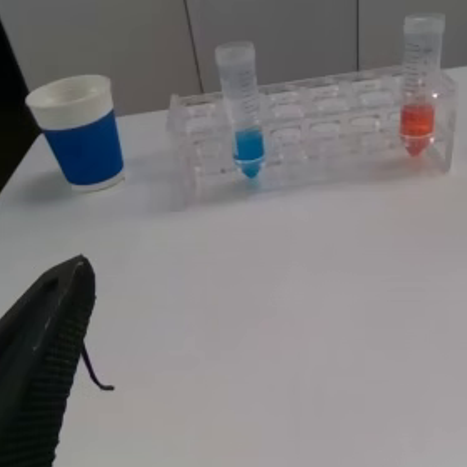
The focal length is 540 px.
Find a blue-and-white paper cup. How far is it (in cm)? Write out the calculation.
Pixel: (70, 104)
Edges: (65, 79), (84, 191)
Size in pixels = sqrt((84 - 65)**2 + (191 - 79)**2) = 114 px
Actual size ~ 10.6 cm
Depth = focal length * actual size / size in pixels = 540 * 10.6 / 114 = 50.2 cm
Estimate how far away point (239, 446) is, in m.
0.289
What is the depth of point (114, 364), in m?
0.347
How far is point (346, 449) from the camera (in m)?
0.279
